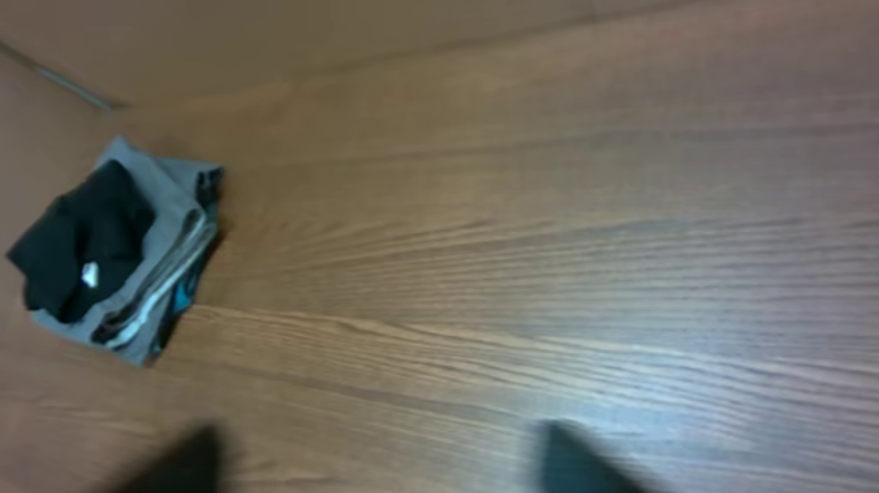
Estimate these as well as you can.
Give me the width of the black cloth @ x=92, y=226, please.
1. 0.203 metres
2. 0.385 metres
1
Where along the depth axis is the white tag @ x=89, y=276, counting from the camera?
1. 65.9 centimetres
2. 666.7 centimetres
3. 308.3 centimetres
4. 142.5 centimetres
1
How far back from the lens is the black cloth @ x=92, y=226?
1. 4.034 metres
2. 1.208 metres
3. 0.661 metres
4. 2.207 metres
3
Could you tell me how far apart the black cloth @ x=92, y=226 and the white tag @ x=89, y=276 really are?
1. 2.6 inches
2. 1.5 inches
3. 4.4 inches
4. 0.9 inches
1
